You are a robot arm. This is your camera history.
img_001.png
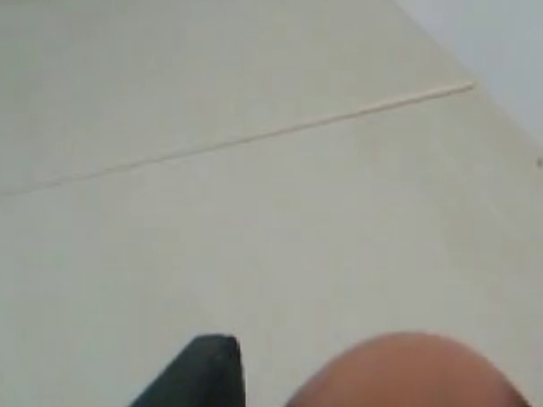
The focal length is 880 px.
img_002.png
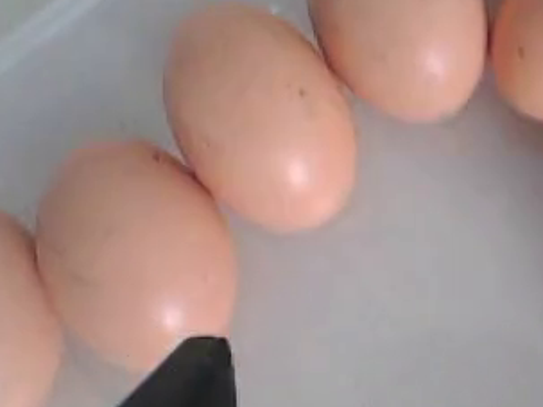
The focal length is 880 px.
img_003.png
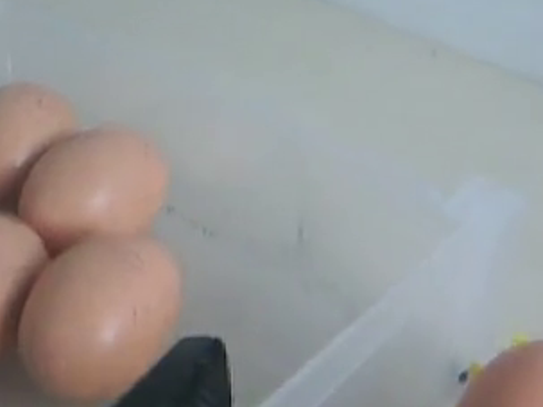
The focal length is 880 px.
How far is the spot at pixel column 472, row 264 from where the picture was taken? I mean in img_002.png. That's 9.1 inches.
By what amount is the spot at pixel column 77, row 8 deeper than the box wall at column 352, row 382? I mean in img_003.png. The spot at pixel column 77, row 8 sits 11.5 inches further back.
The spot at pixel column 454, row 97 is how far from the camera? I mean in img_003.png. 18.5 inches from the camera.
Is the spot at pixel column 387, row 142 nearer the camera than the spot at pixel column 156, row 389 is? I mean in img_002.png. No
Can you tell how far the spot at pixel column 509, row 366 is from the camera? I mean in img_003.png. Roughly 8.8 inches.
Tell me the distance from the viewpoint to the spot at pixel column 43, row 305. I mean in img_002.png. The camera is 8.4 inches from the spot at pixel column 43, row 305.
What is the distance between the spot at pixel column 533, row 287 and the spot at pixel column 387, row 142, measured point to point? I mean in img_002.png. Estimated: 2.2 inches.
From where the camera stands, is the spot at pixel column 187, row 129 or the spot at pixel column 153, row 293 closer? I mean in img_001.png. The spot at pixel column 153, row 293 is in front.
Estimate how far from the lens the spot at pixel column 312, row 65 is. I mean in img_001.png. That's 30.2 inches.
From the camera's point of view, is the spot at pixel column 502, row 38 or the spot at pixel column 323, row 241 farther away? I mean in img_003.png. The spot at pixel column 502, row 38 is further.
